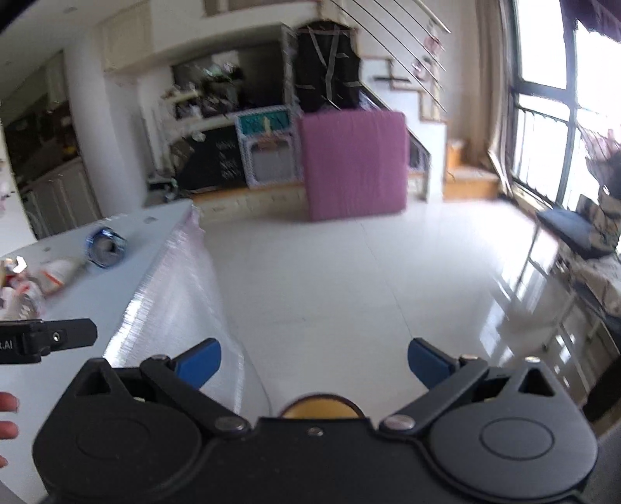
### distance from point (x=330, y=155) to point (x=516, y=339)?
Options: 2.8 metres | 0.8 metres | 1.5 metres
1.5 metres

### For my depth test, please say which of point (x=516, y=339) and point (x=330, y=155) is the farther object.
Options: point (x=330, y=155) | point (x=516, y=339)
point (x=330, y=155)

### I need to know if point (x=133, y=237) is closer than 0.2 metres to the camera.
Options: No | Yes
No

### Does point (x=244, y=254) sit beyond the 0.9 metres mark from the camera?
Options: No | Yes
Yes

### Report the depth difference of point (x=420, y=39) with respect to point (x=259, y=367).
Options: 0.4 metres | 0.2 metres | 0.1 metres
0.4 metres

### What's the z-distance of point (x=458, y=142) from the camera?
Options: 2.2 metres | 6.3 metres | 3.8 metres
2.2 metres

